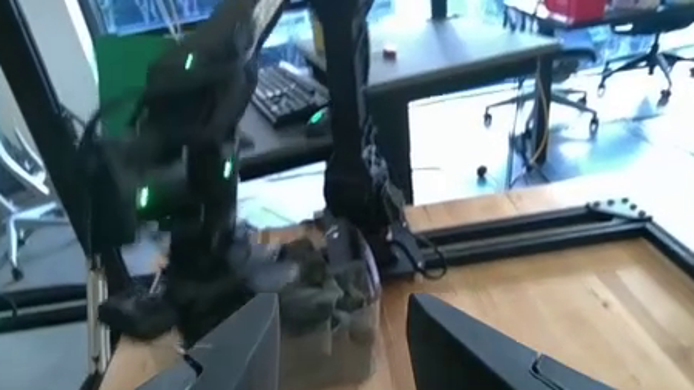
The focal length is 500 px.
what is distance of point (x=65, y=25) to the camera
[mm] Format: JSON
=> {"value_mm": 3211}
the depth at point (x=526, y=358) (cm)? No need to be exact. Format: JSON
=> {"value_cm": 7}
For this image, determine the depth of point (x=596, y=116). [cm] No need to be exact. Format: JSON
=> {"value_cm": 329}
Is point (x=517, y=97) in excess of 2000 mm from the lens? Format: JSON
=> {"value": true}
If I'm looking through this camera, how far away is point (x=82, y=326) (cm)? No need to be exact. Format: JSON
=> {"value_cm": 67}
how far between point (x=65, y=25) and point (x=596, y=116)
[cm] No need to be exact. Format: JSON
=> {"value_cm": 347}
